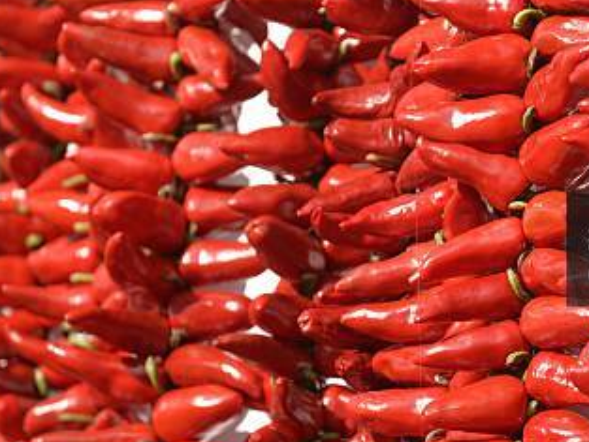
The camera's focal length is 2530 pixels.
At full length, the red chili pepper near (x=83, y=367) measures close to 0.1 m.
